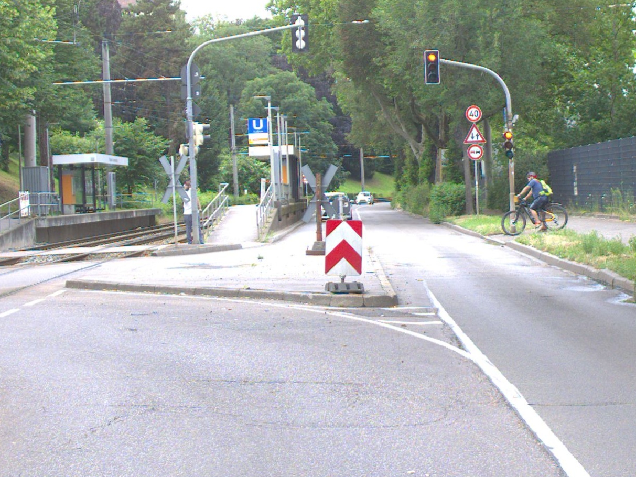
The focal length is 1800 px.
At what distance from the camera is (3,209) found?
2804 inches

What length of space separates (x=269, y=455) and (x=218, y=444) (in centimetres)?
67

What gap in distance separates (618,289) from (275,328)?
9605 millimetres

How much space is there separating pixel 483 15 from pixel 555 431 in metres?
57.8

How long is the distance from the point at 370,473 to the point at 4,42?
5249 cm

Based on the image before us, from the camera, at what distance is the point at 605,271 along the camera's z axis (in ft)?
102

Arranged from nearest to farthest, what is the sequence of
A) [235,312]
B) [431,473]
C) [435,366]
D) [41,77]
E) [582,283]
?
[431,473]
[435,366]
[235,312]
[582,283]
[41,77]

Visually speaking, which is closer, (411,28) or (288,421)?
(288,421)

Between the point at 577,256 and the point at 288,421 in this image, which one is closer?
the point at 288,421

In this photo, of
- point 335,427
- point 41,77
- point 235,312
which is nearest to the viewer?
point 335,427

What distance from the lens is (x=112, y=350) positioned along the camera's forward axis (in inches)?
681

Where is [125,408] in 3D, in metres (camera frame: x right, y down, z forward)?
(-1.35, 1.18, 12.64)

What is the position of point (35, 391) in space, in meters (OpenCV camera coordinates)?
(-2.13, 1.14, 13.58)

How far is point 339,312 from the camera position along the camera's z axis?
22.5 m

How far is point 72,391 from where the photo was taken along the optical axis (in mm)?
13612

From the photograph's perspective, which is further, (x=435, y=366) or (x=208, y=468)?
(x=435, y=366)

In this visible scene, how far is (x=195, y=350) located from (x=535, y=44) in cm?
5318

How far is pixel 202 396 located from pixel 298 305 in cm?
1059

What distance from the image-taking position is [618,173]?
62.1 metres

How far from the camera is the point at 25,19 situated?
6003 centimetres

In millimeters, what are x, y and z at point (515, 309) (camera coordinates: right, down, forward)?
(2611, 934, 23699)

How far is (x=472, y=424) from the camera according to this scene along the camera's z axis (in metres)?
11.7

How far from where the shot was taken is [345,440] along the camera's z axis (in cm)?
1105
